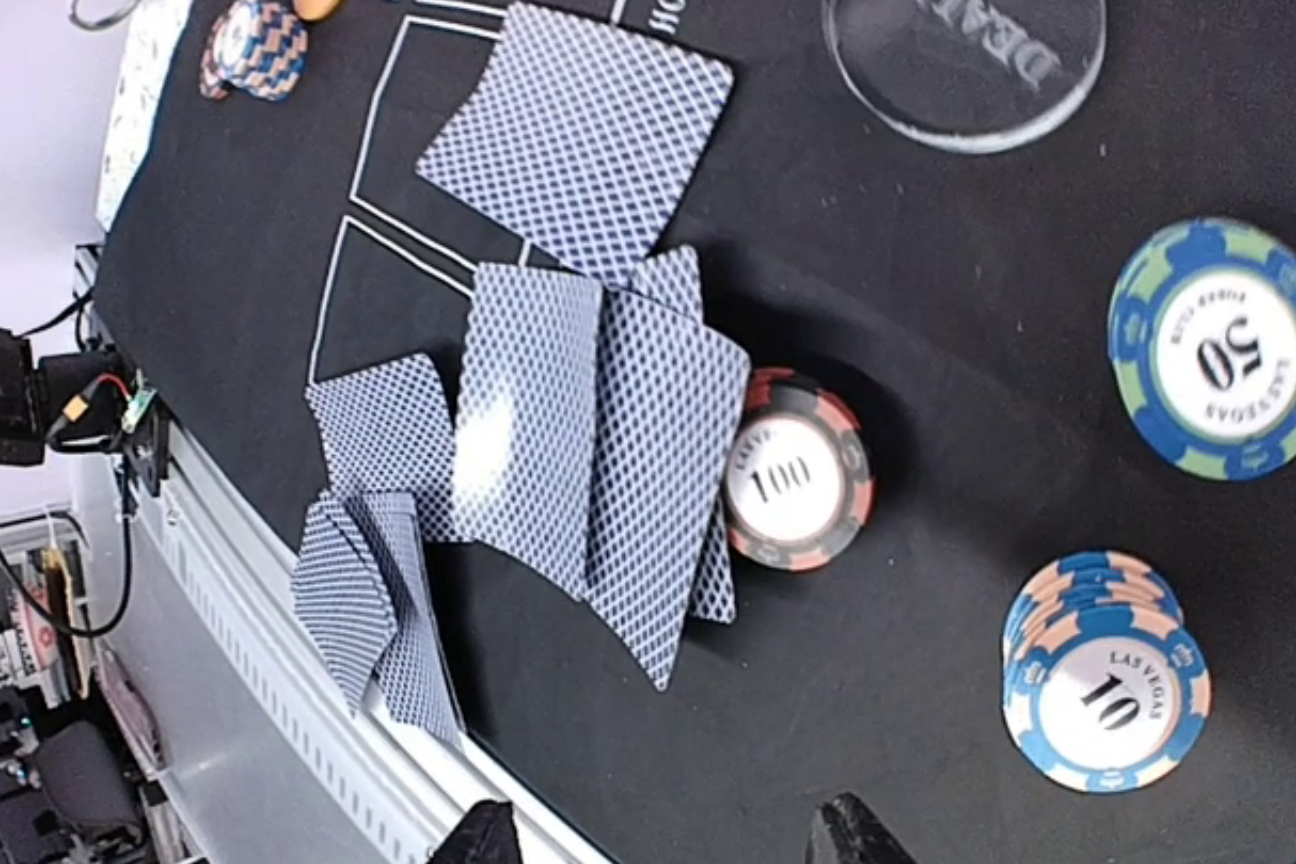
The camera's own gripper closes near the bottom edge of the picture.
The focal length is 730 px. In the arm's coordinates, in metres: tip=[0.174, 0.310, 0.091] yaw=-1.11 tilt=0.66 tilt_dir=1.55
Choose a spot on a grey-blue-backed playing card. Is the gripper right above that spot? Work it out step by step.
Grey-blue-backed playing card: at (577, 141)
Spot straight below the gripper: (861, 637)
Error right in the image ≈ -0.076 m
Error up in the image ≈ 0.121 m
Image right, in the arm's axes = (cos(yaw), sin(yaw)) = (cos(-1.11), sin(-1.11)) = (0.445, -0.896)
Image up, in the arm's axes = (-sin(yaw), cos(yaw)) = (0.896, 0.445)
Move = error right × image right + error up × image up = -0.076 × (0.445, -0.896) + 0.121 × (0.896, 0.445) = (0.075, 0.122) m
Goal = tip + move = (0.174, 0.310) + (0.075, 0.122) = (0.249, 0.432) m
Distance to move = √(0.075² + 0.122²) = 0.143 m
Lined up (within 0.02 m)? 0.143 ≥ 0.02, so no
